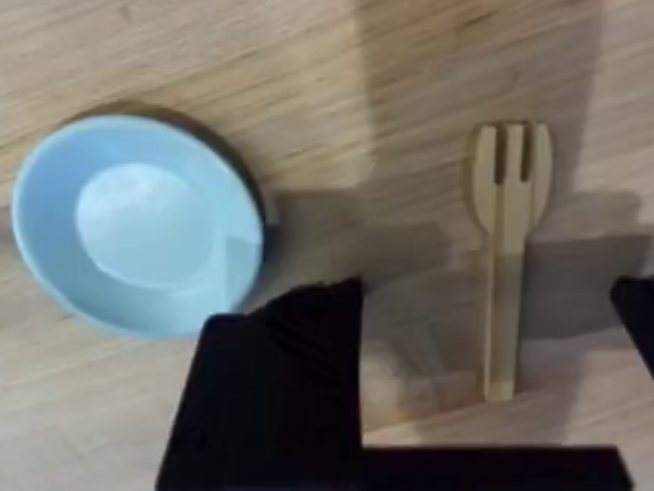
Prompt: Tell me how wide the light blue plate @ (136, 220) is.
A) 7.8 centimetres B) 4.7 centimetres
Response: A

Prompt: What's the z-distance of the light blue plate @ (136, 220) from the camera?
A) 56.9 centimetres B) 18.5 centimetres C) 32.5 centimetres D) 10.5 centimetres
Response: B

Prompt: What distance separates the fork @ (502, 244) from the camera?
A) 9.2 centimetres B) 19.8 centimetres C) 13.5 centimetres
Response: B

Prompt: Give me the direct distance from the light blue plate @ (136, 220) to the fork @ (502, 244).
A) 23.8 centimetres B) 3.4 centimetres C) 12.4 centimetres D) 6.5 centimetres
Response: C

